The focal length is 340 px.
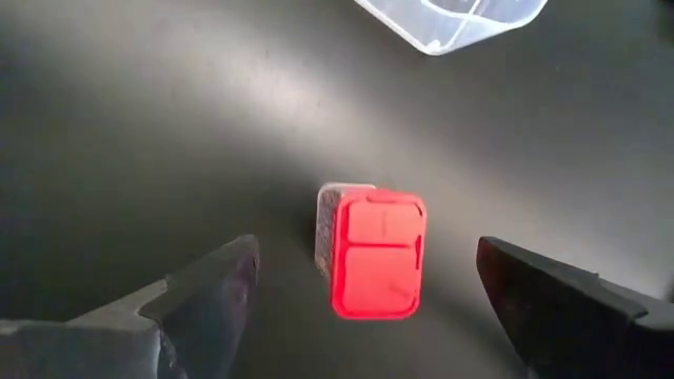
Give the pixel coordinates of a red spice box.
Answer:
(376, 253)

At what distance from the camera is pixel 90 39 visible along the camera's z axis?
8.25 inches

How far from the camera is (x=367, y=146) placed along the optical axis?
249mm

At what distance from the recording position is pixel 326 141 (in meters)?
0.24

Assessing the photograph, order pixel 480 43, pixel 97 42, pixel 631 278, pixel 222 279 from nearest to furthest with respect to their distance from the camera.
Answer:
pixel 222 279 → pixel 97 42 → pixel 480 43 → pixel 631 278

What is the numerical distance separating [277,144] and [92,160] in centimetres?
11.7

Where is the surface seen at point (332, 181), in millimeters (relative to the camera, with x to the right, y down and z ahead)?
(-6, -8, 246)

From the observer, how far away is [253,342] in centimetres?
24.3

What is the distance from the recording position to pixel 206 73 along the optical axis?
0.735ft

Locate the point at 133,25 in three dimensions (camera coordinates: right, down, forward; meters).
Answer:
(-0.132, -0.105, 0.214)

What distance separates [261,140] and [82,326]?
200 millimetres

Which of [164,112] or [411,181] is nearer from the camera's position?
[164,112]

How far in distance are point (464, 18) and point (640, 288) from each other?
0.31 meters

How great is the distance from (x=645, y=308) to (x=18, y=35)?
30.8 cm

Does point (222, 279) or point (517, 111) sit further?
point (517, 111)

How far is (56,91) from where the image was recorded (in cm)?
20.8

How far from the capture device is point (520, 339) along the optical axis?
0.285 ft

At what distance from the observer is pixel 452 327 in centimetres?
27.5
